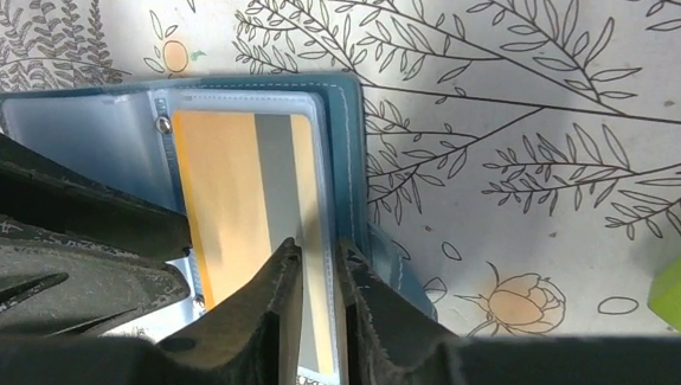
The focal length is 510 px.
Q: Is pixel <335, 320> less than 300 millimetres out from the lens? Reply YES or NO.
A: YES
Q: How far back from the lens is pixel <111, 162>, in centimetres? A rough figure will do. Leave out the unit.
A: 19
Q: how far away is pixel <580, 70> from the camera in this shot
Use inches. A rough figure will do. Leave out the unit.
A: 4
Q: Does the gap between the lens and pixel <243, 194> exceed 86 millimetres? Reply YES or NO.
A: YES
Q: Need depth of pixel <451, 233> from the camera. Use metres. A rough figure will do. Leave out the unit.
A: 0.13
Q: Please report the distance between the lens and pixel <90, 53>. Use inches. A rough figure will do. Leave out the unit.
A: 8
